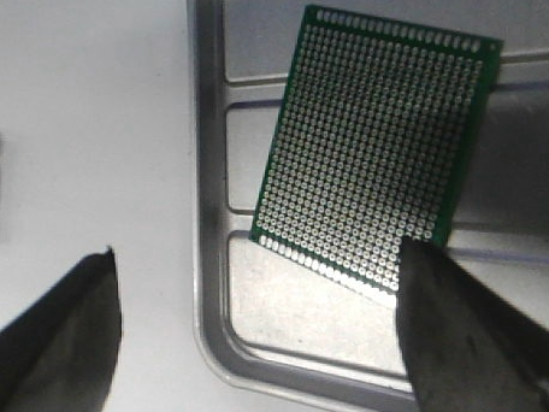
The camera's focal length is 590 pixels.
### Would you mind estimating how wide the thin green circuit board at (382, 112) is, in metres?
Around 0.060 metres, I'd say.

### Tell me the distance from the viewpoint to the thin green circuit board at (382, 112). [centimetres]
Approximately 17.4 centimetres.

